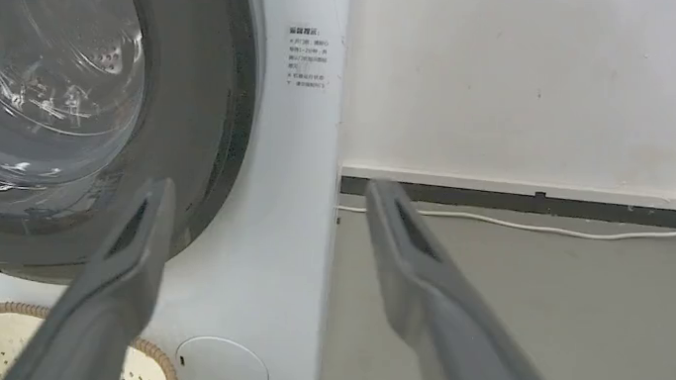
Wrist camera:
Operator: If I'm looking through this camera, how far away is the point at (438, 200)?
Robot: Around 41.5 inches.
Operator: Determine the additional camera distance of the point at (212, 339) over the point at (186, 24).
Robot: The gap is 8.7 inches.
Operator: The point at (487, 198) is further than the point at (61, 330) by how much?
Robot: 38.4 inches behind.
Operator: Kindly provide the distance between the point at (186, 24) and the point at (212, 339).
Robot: Around 14.4 inches.
